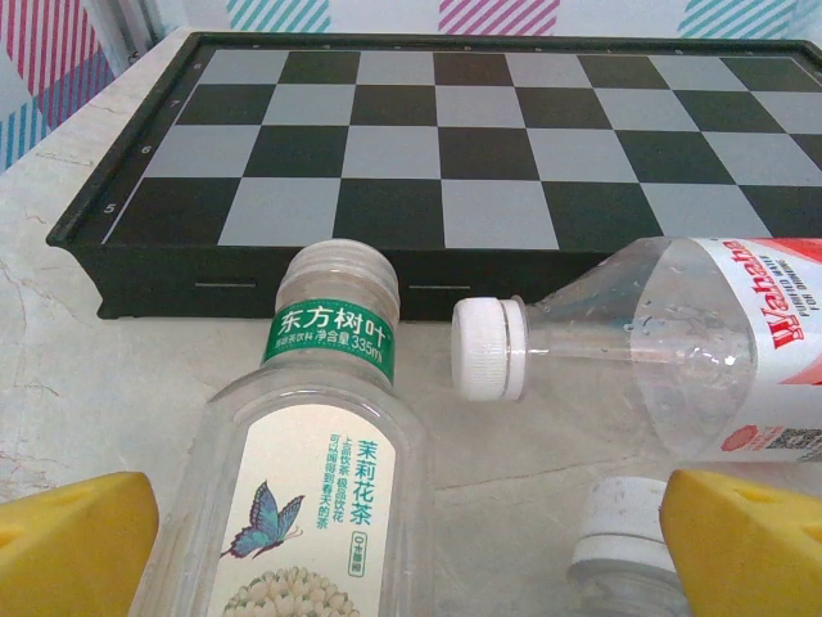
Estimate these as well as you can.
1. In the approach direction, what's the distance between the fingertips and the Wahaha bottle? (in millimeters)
Counting only the direction the gripper points, the Wahaha bottle is ahead of the jaw tips by 41 mm.
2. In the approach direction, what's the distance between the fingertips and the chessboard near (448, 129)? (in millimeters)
Counting only the direction the gripper points, the chessboard is ahead of the jaw tips by 169 mm.
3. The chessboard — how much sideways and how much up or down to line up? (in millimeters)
For the TCP to aim directly at the chessboard, the required in-plane correction is 20 mm right and 46 mm up.
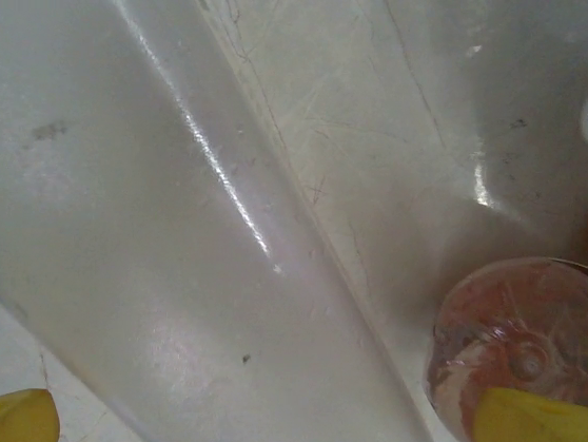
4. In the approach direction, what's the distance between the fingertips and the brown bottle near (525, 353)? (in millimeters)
Counting only the direction the gripper points, the brown bottle near (525, 353) is ahead of the jaw tips by 18 mm.
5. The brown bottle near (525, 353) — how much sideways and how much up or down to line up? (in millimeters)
For the TCP to aim directly at the brown bottle near (525, 353), the required in-plane correction is 70 mm right and 1 mm up.
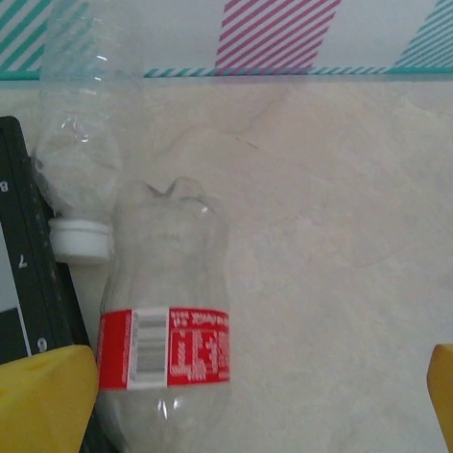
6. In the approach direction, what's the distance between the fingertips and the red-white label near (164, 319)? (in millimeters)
Counting only the direction the gripper points, the red-white label near (164, 319) is ahead of the jaw tips by 55 mm.
